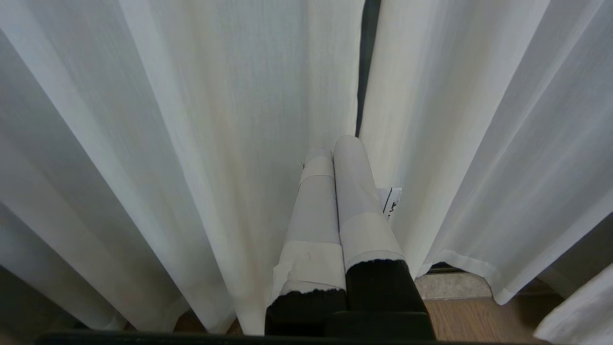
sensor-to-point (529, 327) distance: 82.1 cm
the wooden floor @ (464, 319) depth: 83.9 cm
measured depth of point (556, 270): 82.8 cm
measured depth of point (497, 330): 81.9 cm
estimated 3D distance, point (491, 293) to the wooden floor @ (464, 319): 11.9 cm
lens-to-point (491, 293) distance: 87.7 cm
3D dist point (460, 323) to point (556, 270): 29.8 cm
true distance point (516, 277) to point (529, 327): 16.0 cm
